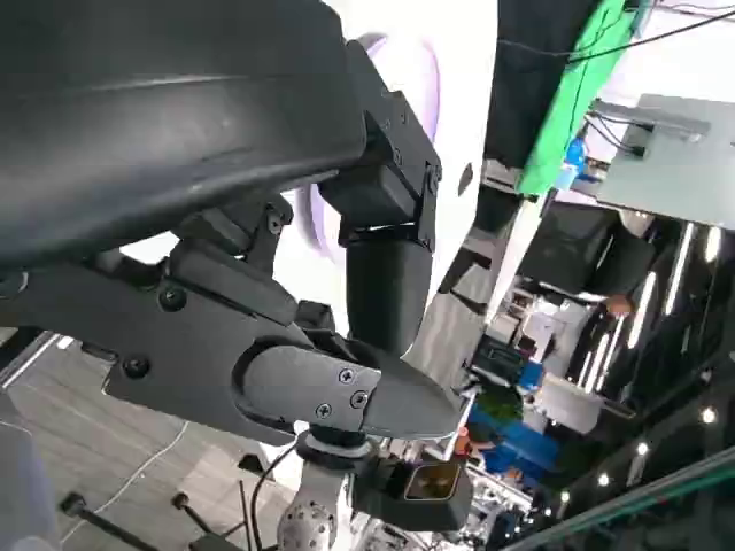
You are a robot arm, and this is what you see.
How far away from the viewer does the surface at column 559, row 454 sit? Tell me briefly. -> Close to 5.34 m.
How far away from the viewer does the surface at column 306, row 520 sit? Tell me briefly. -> Close to 0.43 m.
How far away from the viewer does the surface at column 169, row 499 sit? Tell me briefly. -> Close to 1.75 m.
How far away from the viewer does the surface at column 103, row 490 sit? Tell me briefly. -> Close to 1.46 m.
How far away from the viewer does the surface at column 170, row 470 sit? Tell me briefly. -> Close to 1.70 m.
